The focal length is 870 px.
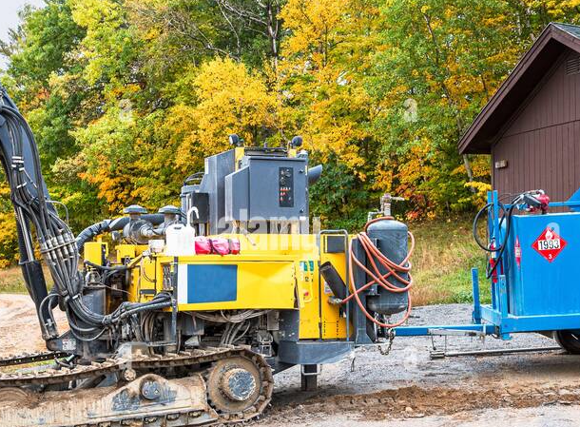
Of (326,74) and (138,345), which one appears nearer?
(138,345)

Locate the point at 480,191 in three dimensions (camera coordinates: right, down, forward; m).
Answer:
(5.95, -0.66, 27.55)

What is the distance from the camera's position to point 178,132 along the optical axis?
108 feet

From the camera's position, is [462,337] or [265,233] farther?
[462,337]

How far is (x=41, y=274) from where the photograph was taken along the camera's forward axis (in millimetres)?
9151

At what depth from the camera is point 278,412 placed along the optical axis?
9.28m

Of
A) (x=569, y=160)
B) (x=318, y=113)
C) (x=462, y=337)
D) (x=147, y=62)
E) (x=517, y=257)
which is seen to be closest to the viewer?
(x=517, y=257)

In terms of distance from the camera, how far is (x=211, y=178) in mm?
10228

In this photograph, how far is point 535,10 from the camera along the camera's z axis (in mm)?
28928

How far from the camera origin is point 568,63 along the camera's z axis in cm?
2110

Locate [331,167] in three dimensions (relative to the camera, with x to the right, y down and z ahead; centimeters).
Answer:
(152, -166, 3251)

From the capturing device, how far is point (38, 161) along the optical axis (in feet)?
29.6

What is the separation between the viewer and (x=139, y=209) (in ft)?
32.6

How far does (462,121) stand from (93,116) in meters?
16.6

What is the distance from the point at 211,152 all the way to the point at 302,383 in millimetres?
19887

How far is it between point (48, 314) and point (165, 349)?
126 centimetres

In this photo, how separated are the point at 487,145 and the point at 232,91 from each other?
8.65 metres

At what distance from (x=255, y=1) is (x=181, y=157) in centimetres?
810

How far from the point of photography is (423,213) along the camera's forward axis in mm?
32375

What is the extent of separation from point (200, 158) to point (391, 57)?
8.68 meters

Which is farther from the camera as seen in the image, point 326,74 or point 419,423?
point 326,74

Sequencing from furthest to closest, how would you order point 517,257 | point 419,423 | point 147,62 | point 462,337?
point 147,62 → point 462,337 → point 517,257 → point 419,423

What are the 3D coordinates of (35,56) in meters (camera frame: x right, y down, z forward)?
(-12.46, -7.65, 43.13)
